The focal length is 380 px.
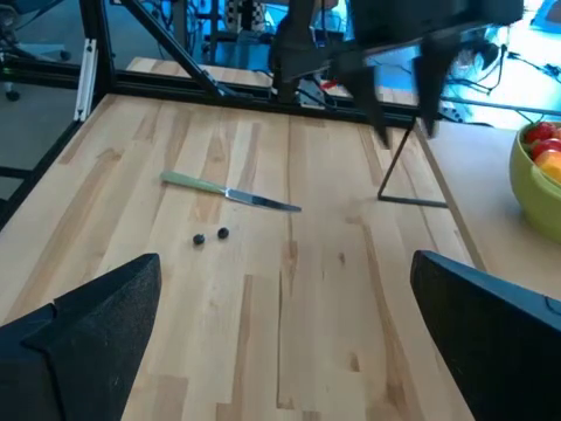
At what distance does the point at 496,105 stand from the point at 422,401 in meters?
2.766

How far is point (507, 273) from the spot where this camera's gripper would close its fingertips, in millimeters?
296

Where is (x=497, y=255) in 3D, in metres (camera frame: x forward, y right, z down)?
(0.348, 0.193, 0.040)

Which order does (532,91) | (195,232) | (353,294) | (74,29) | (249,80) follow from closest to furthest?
(353,294)
(195,232)
(249,80)
(74,29)
(532,91)

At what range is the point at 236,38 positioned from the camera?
103.64 inches

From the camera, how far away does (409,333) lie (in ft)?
1.464

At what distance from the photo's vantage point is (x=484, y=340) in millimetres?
85

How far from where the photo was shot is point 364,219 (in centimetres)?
57.9

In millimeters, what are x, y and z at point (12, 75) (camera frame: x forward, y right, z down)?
(735, -546, -275)

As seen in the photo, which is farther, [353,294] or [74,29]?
[74,29]

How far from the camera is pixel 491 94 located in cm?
288.8

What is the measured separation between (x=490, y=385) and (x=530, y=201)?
316 millimetres

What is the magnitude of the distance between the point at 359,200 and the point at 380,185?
0.208ft

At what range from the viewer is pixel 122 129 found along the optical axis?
25.94 inches

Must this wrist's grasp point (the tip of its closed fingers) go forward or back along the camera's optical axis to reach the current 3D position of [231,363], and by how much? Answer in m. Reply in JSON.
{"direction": "forward", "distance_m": 0.280}

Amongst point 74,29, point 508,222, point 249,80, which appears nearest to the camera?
point 508,222

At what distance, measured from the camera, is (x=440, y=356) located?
43.1 cm

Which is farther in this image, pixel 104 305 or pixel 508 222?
pixel 508 222

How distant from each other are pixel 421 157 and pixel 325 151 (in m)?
0.184

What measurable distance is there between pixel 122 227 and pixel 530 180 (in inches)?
18.04

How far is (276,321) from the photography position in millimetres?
432

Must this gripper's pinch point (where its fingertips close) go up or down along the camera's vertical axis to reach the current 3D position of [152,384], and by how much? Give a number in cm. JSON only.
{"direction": "down", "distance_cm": 15.1}

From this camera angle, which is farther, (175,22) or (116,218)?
(175,22)

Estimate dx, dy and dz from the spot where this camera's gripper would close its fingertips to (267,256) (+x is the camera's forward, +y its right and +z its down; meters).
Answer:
(0.389, -0.023, 0.042)

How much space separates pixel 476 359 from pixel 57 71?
2.955ft

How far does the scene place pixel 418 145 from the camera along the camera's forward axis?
0.753 m

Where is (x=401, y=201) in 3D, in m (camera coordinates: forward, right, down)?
(0.621, 0.193, -0.014)
